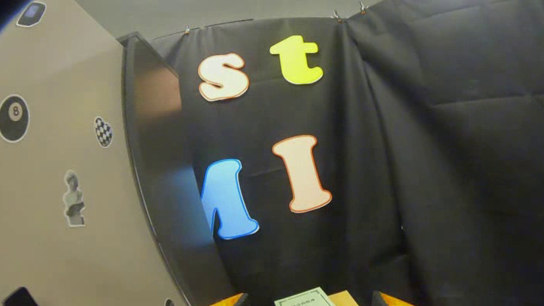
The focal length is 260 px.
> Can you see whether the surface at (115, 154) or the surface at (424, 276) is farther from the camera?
surface at (424, 276)
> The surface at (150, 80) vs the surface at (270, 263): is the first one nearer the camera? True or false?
true
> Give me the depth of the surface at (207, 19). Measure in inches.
37.9
